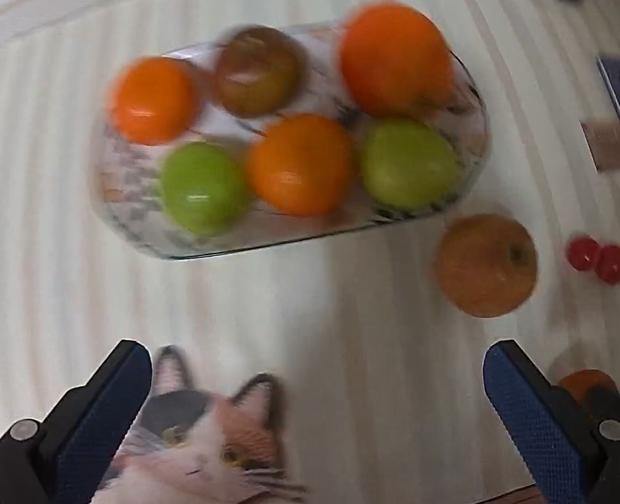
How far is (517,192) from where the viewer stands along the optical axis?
0.273 meters

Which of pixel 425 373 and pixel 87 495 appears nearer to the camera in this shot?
pixel 87 495

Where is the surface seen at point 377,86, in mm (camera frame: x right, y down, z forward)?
(39, -96, 220)

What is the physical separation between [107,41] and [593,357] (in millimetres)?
491

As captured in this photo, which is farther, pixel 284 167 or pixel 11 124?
pixel 11 124

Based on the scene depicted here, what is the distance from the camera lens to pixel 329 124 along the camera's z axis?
22.8 cm

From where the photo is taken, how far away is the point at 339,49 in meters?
0.233

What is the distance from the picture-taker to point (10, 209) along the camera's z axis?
0.915ft

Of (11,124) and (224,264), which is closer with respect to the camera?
(224,264)

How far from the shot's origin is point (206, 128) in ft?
0.911

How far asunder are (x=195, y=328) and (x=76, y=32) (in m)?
0.307

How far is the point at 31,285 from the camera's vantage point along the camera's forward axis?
268 millimetres

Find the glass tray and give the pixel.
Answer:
[476, 143]

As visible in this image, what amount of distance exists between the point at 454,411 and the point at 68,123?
374 mm

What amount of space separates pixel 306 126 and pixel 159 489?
0.263 m

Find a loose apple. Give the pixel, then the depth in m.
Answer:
(486,266), 0.209 m

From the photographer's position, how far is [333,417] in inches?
9.83

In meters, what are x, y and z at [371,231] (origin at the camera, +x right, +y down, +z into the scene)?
(0.041, -0.014, 0.270)

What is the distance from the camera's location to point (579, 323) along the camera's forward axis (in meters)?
0.255
